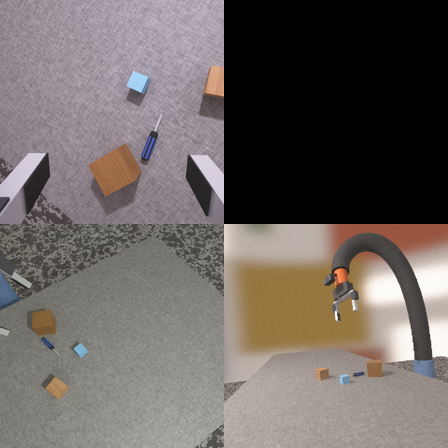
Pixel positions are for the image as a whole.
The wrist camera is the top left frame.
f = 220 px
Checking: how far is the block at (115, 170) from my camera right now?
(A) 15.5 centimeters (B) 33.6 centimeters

(B) 33.6 centimeters

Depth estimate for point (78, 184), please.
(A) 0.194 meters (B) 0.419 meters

(B) 0.419 meters

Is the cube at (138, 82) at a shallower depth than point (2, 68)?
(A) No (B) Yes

(B) Yes

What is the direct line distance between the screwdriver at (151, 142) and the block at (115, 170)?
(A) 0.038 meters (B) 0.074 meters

(B) 0.074 meters

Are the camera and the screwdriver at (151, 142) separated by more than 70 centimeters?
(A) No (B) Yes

(A) No

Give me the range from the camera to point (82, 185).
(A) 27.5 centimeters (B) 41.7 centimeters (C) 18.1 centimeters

(B) 41.7 centimeters

